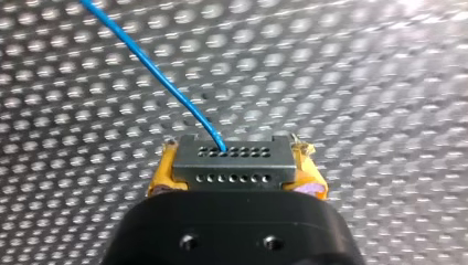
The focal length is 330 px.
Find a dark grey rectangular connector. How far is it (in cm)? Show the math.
Location: (255, 167)
Edge pixels: (173, 162), (294, 162)
Size in the image = 294 − 173 = 121 px
Physical size ≈ 4.1 cm
Distance from the camera = focal length × physical size / size in the image = 330 × 4.1 / 121 = 11.2 cm
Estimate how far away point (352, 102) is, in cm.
27.7
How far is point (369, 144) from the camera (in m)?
0.289
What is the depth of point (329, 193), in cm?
31.1
